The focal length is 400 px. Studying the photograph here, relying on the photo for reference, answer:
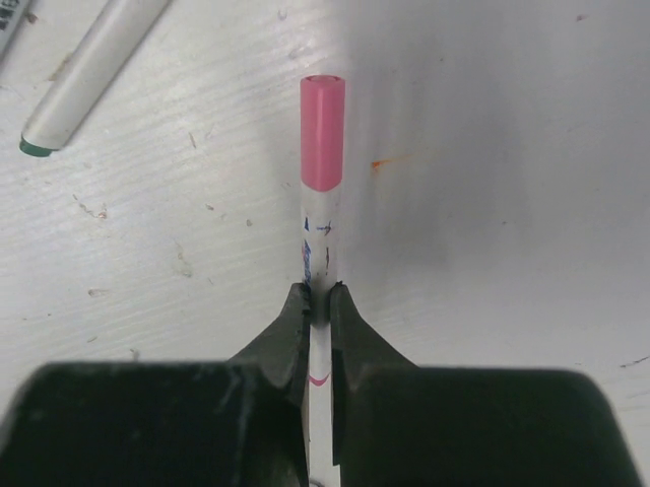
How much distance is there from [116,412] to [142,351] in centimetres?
18.8

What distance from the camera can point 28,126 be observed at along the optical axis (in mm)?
141

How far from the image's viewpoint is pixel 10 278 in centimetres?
18.5

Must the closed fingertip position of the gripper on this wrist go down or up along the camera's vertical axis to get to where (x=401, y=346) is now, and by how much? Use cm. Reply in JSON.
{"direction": "down", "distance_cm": 2.9}

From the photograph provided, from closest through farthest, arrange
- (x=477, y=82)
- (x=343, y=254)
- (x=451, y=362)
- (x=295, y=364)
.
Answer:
(x=295, y=364) → (x=477, y=82) → (x=343, y=254) → (x=451, y=362)

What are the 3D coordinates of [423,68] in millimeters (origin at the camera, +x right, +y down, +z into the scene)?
(32, -59, 131)

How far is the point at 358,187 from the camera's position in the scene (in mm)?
151

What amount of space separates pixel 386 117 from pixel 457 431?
0.406 ft

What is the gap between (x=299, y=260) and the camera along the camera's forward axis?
0.168 meters

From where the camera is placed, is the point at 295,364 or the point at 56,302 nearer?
the point at 295,364

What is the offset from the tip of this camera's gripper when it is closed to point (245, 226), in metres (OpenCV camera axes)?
(-0.032, -0.026, 0.013)

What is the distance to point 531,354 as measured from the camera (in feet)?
0.590

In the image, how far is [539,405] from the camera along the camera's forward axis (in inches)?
1.29

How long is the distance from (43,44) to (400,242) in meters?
0.148

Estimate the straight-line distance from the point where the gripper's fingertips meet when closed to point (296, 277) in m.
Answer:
0.026

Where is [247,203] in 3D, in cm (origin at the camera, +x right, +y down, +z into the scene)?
(-3.2, -1.7, 15.8)

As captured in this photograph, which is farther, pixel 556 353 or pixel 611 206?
pixel 556 353

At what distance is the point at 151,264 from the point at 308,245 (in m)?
0.086

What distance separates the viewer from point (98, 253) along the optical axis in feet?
0.573

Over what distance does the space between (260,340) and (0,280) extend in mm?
169

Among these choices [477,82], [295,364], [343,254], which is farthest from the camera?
[343,254]

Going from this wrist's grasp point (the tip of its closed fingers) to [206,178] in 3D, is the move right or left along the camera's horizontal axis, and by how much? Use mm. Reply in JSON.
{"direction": "left", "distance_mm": 45}

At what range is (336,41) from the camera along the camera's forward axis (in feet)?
0.424

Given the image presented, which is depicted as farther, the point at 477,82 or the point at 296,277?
the point at 296,277

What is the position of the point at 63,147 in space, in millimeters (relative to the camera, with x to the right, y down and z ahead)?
(-103, -39, 154)

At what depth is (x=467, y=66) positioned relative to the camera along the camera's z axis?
0.424ft

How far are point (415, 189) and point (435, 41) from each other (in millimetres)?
50
